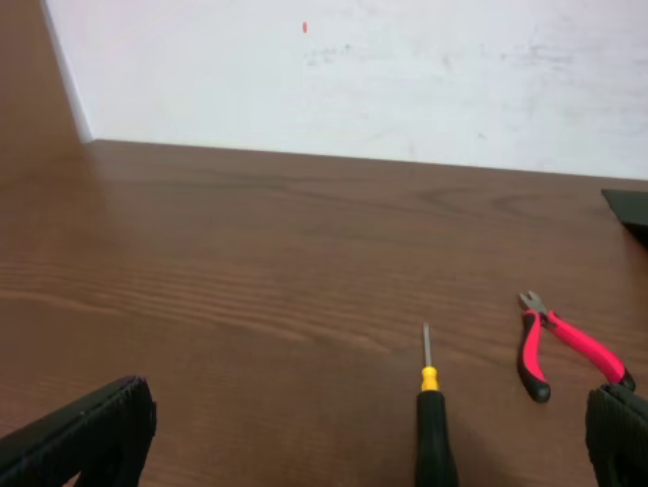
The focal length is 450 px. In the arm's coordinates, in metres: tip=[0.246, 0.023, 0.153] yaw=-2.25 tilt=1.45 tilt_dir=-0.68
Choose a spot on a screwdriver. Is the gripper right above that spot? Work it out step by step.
Screwdriver: at (437, 468)
Where the gripper would land: below the picture
Gap right in the picture: about 0.038 m
Gap up in the picture: about 0.077 m
Picture right, in the arm's axes = (cos(yaw), sin(yaw)) = (cos(-2.25), sin(-2.25)) = (-0.628, -0.778)
Picture up, in the arm's axes = (-sin(yaw), cos(yaw)) = (0.778, -0.628)
Move = gap right * picture right + gap up * picture up = 0.038 * (-0.628, -0.778) + 0.077 * (0.778, -0.628) = (0.036, -0.078) m
Target = tip + move = (0.246, 0.023) + (0.036, -0.078) = (0.282, -0.055) m
Distance to move = sqrt(0.036^2 + (-0.078)^2) = 0.086 m
Lined up (within 0.02 m)? 0.086 >= 0.02, so no
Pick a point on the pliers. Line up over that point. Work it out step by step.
Pliers: at (540, 317)
Where the gripper would land: below the picture
Gap right in the picture: about 0.136 m
Gap up in the picture: about 0.205 m
Picture right, in the arm's axes = (cos(yaw), sin(yaw)) = (cos(-2.25), sin(-2.25)) = (-0.628, -0.778)
Picture up, in the arm's axes = (-sin(yaw), cos(yaw)) = (0.778, -0.628)
Move = gap right * picture right + gap up * picture up = 0.136 * (-0.628, -0.778) + 0.205 * (0.778, -0.628) = (0.074, -0.235) m
Target = tip + move = (0.246, 0.023) + (0.074, -0.235) = (0.320, -0.212) m
Distance to move = sqrt(0.074^2 + (-0.235)^2) = 0.246 m
Lined up before the move (within 0.02 m)? 0.246 >= 0.02, so no
